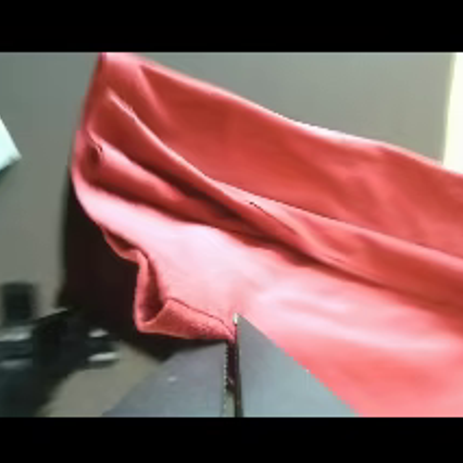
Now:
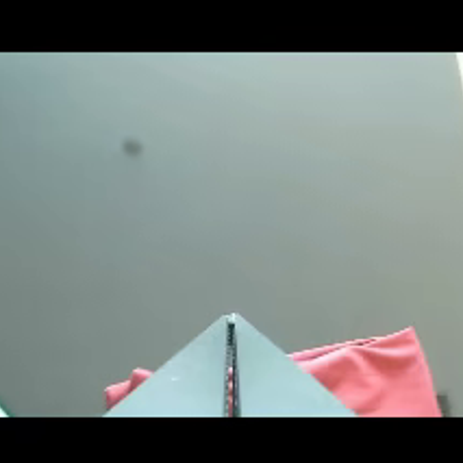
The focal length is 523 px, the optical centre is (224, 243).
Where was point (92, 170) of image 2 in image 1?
out of view
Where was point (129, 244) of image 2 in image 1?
out of view
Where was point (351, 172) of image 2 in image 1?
out of view
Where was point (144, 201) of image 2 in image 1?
out of view
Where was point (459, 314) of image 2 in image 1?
out of view
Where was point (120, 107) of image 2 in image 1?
out of view
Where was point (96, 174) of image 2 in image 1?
out of view
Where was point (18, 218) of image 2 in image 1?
out of view
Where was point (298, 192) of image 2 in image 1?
out of view
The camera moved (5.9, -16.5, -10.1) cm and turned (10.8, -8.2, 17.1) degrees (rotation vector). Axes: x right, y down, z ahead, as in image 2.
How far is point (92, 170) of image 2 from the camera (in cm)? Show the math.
In image 1: out of view, so can't triangulate
Depth by eye ≈ 56.6 cm
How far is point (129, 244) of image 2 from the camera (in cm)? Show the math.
In image 1: out of view, so can't triangulate
Depth by eye ≈ 54.3 cm
